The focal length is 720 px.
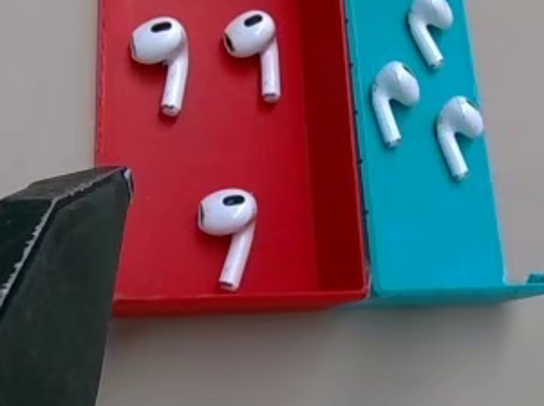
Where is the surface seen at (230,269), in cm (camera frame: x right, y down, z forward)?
(-1.2, 1.9, 21.4)

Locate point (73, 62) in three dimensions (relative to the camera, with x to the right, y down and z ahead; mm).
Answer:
(-61, -44, 222)

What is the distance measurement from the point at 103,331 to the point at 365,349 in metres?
0.151

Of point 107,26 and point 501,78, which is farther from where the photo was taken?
point 501,78

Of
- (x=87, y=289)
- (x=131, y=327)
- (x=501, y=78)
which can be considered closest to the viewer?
(x=87, y=289)

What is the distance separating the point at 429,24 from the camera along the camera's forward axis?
0.272 metres

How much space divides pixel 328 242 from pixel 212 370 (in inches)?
2.04

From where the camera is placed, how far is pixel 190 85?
0.232m

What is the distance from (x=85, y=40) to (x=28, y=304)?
17.1cm

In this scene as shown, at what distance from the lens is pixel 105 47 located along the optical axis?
0.736 ft

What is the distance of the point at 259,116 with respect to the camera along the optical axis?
23.7 cm

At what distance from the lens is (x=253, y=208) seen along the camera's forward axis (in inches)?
8.57

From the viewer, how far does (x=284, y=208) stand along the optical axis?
23.2 cm

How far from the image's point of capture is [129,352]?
206 millimetres

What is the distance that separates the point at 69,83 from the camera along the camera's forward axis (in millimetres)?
220

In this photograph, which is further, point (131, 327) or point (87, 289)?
point (131, 327)

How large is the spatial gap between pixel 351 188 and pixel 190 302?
60 millimetres

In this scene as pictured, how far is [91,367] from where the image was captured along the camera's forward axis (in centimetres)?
8.7

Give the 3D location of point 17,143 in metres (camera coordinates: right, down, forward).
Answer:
(-0.074, -0.018, 0.210)

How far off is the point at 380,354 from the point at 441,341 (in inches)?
0.93

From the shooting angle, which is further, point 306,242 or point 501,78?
point 501,78

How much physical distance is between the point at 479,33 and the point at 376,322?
130mm

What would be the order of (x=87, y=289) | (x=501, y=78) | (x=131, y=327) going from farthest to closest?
(x=501, y=78) > (x=131, y=327) > (x=87, y=289)
